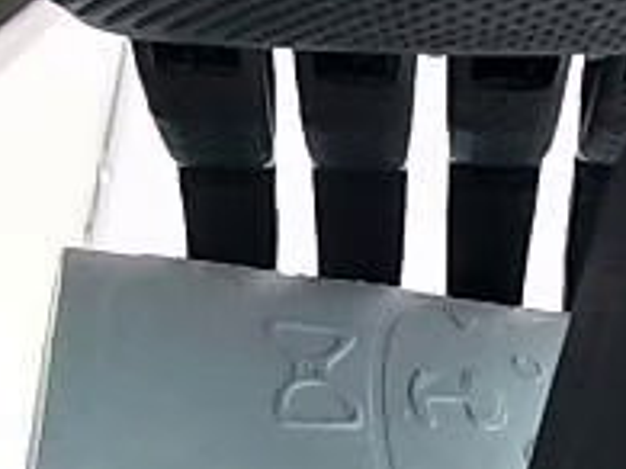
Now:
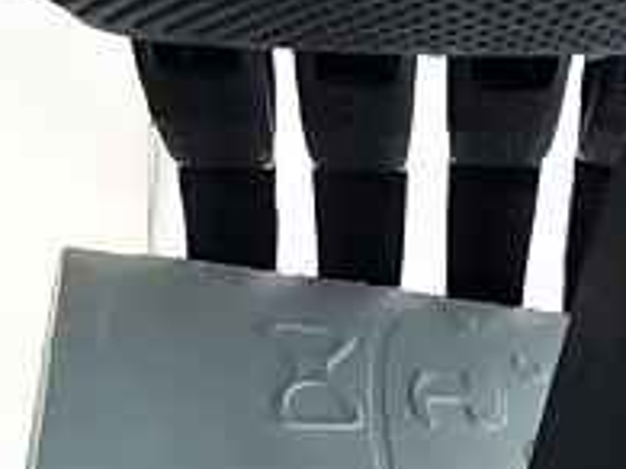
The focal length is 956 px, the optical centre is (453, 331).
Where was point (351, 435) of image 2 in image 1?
moved
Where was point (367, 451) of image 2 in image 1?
moved
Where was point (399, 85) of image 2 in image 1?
on the gripper
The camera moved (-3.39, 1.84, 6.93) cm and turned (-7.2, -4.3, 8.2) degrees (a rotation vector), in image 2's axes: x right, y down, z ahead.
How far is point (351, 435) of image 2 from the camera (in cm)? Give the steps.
Same point in image 1: it moved, so can't triangulate
Depth ≈ 11.5 cm
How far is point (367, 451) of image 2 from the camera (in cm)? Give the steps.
Same point in image 1: it moved, so can't triangulate
Depth ≈ 11.5 cm
